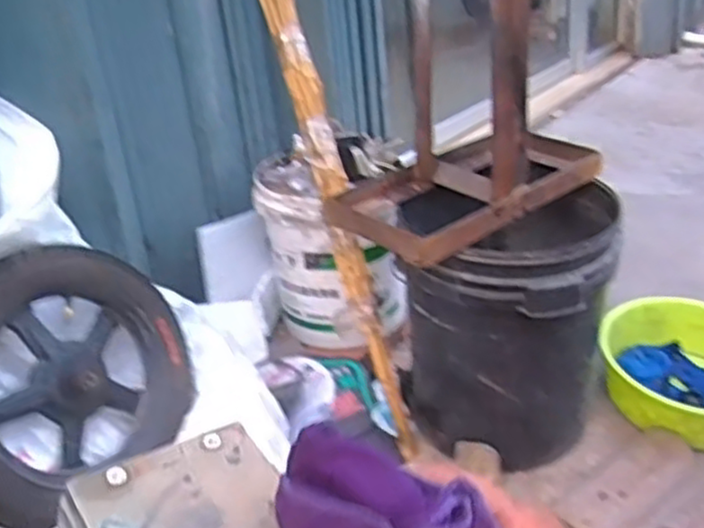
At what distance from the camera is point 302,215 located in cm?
126.4

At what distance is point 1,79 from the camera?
1.062 m

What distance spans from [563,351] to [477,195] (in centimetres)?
27.2

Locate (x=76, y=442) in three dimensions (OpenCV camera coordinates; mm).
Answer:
(-362, 235, 982)

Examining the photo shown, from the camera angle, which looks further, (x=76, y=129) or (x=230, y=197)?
(x=230, y=197)

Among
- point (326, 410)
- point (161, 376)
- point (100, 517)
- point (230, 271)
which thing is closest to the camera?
point (100, 517)

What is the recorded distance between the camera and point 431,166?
114.4 centimetres

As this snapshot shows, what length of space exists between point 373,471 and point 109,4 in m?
1.091

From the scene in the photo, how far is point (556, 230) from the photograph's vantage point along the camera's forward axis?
1232 mm

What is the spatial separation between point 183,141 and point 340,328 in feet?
1.545

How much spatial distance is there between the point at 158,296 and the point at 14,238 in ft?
0.696

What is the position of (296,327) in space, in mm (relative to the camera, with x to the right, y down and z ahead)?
(-111, 129, 1459)

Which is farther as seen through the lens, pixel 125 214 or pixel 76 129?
pixel 125 214

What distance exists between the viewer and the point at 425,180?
115.5 centimetres

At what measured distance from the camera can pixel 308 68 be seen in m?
1.117

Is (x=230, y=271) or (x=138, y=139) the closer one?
(x=138, y=139)

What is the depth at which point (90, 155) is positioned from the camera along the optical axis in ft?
3.721

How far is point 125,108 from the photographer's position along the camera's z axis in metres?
1.254

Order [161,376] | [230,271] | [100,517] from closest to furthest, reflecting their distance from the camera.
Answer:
[100,517]
[161,376]
[230,271]

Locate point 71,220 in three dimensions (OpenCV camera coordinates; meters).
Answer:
(-0.423, -0.066, 1.117)

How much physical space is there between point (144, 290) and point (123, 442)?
21.2 centimetres

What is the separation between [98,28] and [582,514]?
107.2 cm

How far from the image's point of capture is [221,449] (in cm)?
39.3
